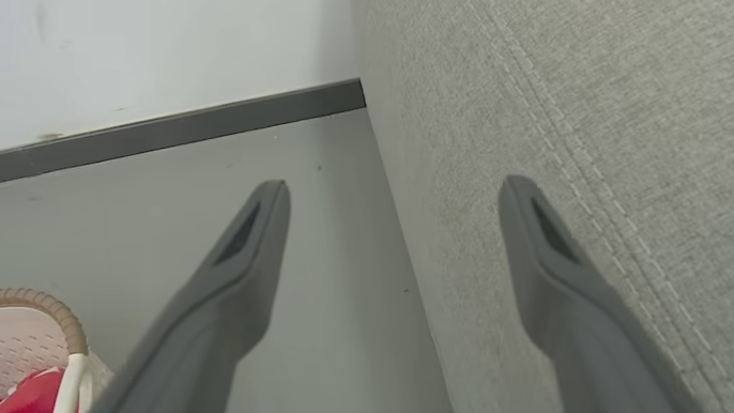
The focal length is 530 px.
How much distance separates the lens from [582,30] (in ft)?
0.55

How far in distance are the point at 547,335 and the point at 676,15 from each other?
0.414ft

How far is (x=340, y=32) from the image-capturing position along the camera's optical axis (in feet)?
1.68

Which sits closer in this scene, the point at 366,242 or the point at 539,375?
the point at 539,375

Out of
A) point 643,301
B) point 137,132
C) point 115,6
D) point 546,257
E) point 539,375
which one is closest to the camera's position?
point 546,257

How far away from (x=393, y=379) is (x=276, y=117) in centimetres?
31.2

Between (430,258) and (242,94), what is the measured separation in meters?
0.37

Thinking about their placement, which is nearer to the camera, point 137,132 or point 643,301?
point 643,301

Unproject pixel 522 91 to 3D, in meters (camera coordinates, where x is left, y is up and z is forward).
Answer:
(-0.053, 0.039, 0.176)

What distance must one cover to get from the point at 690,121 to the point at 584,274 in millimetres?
87

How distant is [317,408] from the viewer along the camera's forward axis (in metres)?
0.43

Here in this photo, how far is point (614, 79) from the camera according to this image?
0.16 meters

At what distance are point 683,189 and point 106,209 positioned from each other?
55.1 cm

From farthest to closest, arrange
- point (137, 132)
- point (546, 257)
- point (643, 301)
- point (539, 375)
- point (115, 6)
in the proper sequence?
point (137, 132), point (115, 6), point (539, 375), point (643, 301), point (546, 257)

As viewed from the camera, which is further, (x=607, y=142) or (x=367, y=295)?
(x=367, y=295)

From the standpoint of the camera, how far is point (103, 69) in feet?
1.63

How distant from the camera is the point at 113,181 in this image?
0.57 meters

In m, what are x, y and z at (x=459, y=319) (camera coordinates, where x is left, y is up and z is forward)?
(-0.039, -0.047, 0.222)

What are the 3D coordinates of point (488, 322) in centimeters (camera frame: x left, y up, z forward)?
(-4.4, -4.2, 19.3)

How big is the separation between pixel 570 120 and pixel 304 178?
1.374 ft

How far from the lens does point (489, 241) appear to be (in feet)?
0.61

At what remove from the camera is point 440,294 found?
0.801 feet

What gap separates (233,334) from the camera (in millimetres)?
81
